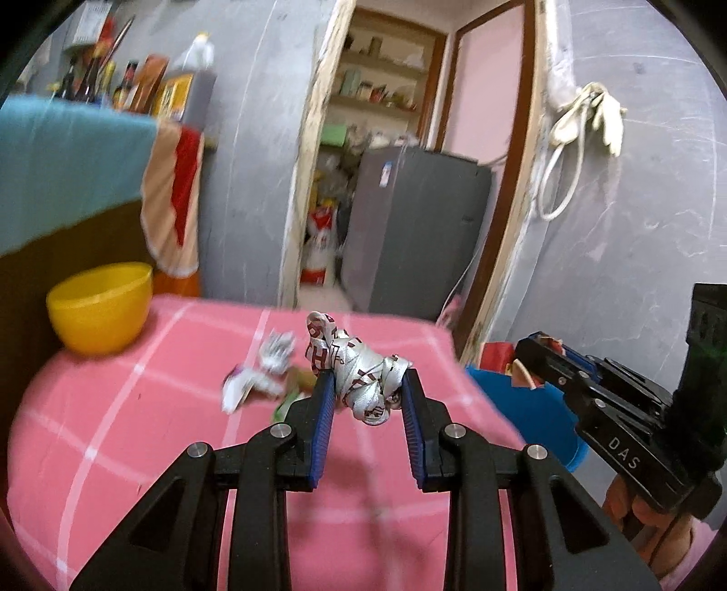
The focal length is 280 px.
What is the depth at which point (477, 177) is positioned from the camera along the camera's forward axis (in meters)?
1.08

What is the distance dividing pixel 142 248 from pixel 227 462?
1.377ft

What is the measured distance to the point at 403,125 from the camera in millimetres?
1734

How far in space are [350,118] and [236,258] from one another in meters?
1.53

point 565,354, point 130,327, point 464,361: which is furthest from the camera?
point 464,361

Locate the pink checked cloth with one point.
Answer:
[136, 432]

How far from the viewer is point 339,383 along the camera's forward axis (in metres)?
0.11

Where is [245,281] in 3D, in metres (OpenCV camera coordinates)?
(-0.317, -0.066, 0.692)

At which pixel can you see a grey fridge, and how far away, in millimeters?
[414,237], 1134 millimeters

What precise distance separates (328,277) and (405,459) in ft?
5.06

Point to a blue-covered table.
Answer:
(68,159)

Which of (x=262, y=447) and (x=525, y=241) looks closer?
(x=262, y=447)

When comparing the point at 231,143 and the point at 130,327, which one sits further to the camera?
the point at 231,143

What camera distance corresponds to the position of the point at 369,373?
111mm

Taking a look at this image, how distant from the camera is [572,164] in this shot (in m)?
0.65

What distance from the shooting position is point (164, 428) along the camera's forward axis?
0.15 meters

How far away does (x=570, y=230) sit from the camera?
707 mm

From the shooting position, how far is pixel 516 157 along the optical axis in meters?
0.76

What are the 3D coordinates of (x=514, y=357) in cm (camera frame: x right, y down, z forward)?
(9.0, 3.1, 14.9)

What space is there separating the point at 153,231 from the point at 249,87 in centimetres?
41.8

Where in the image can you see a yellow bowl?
(100, 305)
